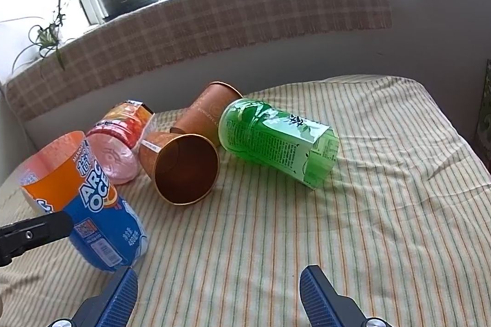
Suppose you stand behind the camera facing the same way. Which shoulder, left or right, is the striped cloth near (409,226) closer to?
Right
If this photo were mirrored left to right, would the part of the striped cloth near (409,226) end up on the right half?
No
